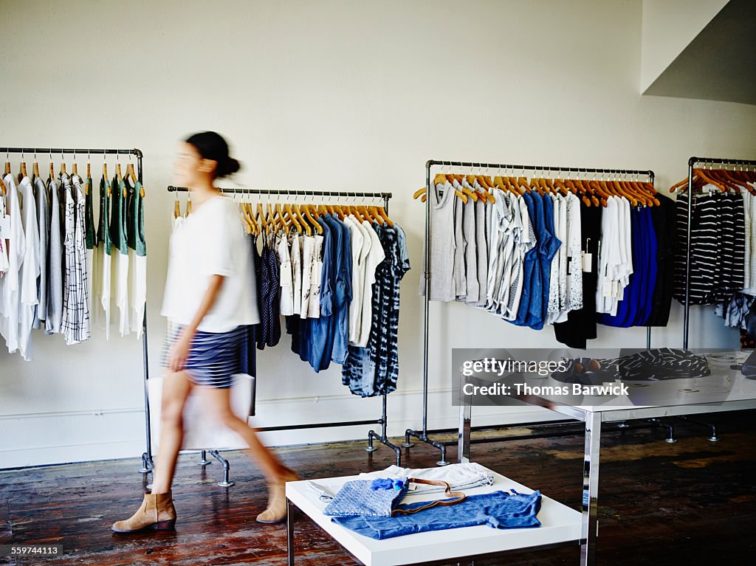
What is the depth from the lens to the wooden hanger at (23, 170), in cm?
384.4
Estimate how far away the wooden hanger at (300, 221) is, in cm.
421.5
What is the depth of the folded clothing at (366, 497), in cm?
221.9
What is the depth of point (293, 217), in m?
4.21
